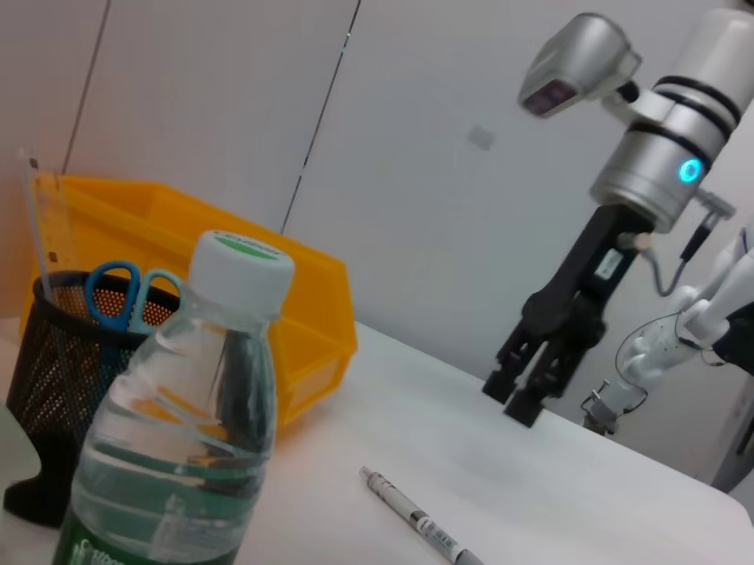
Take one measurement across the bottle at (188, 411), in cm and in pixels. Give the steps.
Real size ≈ 5.3 cm
Endpoints: (110, 389), (274, 437)
Size in pixels = sqrt((274 - 110)^2 + (437 - 389)^2) = 171 px
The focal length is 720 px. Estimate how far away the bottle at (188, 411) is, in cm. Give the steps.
Distance = focal length * real size / size in pixels = 720 * 5.3 / 171 = 22.3 cm
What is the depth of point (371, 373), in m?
0.72
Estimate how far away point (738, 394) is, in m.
2.26
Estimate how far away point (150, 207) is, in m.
0.59
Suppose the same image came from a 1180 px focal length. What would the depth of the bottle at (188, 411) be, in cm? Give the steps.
Distance = focal length * real size / size in pixels = 1180 * 5.3 / 171 = 36.6 cm
